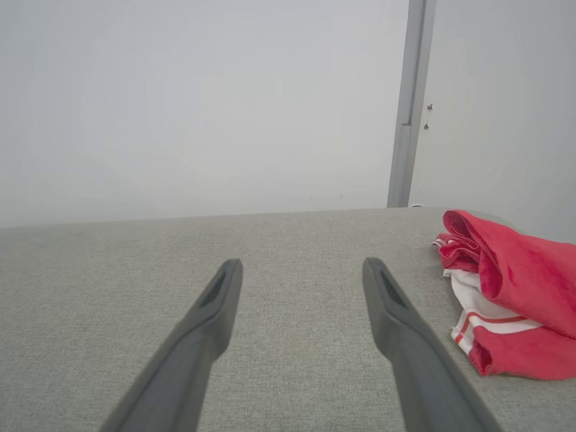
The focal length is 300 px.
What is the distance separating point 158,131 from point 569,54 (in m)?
0.836

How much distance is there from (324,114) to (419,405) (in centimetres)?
56.3

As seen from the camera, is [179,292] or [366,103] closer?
[179,292]

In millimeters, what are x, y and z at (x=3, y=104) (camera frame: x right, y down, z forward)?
(-518, -203, 530)

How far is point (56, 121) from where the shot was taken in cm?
55.0

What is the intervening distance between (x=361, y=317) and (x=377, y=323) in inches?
7.58

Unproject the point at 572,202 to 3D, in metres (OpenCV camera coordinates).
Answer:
(0.721, -0.034, 0.712)

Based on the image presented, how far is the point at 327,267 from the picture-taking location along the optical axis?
324 mm

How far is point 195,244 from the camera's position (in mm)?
380

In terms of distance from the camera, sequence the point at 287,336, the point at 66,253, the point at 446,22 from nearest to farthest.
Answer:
the point at 287,336
the point at 66,253
the point at 446,22

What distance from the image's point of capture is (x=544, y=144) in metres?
0.643

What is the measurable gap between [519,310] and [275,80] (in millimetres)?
493

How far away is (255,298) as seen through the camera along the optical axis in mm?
285

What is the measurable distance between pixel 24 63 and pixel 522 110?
962mm

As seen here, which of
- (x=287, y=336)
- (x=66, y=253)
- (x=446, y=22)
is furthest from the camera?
(x=446, y=22)

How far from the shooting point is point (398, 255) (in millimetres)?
340

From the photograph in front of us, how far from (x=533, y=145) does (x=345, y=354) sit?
709 mm

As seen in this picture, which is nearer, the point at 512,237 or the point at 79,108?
the point at 512,237

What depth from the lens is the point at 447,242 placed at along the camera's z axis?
0.284 m

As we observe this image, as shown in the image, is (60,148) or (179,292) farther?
(60,148)

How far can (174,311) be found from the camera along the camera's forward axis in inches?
10.89

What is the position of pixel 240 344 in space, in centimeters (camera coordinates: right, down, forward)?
(-3.9, 10.5, 24.3)

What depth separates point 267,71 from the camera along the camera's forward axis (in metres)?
0.529
